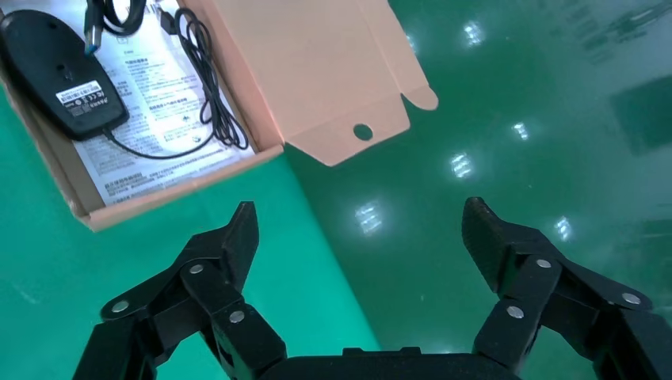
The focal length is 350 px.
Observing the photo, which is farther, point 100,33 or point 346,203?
point 346,203

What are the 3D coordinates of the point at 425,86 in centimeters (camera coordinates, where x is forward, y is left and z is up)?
(44.1, -11.2, 13.7)

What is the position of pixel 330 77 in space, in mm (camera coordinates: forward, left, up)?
(365, 9, 123)

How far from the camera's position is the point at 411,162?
0.51 m

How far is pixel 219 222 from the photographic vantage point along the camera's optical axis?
34.0 cm

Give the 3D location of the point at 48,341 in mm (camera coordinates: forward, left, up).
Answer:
(252, 213, -109)

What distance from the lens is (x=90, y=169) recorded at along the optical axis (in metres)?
0.28

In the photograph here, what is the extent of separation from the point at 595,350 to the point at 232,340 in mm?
97

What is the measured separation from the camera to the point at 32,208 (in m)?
0.27

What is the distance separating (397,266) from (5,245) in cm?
38.1

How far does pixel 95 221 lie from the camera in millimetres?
249

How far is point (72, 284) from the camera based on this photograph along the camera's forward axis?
10.49 inches

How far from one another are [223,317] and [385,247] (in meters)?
0.38

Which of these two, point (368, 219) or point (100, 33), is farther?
point (368, 219)

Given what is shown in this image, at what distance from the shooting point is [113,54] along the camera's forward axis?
1.007ft

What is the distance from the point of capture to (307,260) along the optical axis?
0.38 metres

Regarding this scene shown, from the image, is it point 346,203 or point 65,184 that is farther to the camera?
point 346,203

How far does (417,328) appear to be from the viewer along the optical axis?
1.444 ft

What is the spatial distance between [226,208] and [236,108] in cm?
10.2

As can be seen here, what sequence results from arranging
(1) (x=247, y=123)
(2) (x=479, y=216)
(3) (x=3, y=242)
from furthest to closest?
(1) (x=247, y=123)
(3) (x=3, y=242)
(2) (x=479, y=216)

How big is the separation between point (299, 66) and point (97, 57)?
17.9cm

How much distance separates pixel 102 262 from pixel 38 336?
0.06 m

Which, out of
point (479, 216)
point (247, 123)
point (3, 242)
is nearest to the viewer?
point (479, 216)
